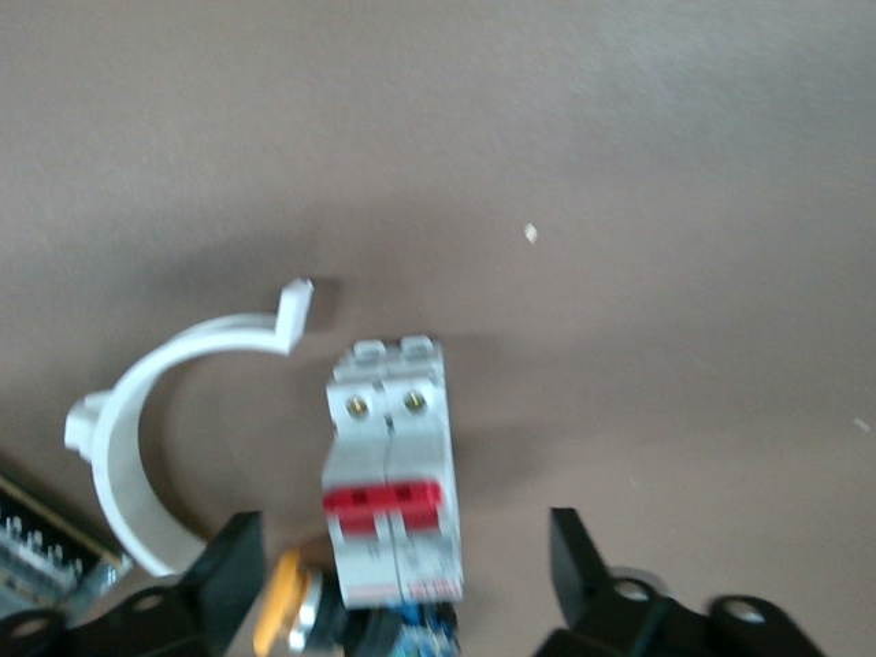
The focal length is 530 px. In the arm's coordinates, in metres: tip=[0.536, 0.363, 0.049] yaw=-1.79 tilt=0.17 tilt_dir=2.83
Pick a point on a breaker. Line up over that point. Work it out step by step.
Breaker: pixel (390, 471)
Going straight down, the gripper lands at: (406, 523)
Error right in the image ≈ -0.003 m
Error up in the image ≈ 0.025 m
Image right, in the arm's axes = (cos(yaw), sin(yaw)) = (cos(-1.79), sin(-1.79)) = (-0.217, -0.976)
Image up, in the arm's axes = (-sin(yaw), cos(yaw)) = (0.976, -0.217)
Move = error right × image right + error up × image up = -0.003 × (-0.217, -0.976) + 0.025 × (0.976, -0.217) = (0.025, -0.002) m
Target = tip + move = (0.536, 0.363) + (0.025, -0.002) = (0.561, 0.361) m
Length of the move = √(0.025² + (-0.002)²) = 0.025 m
Lined up already (within 0.02 m)? 0.025 ≥ 0.02, so no
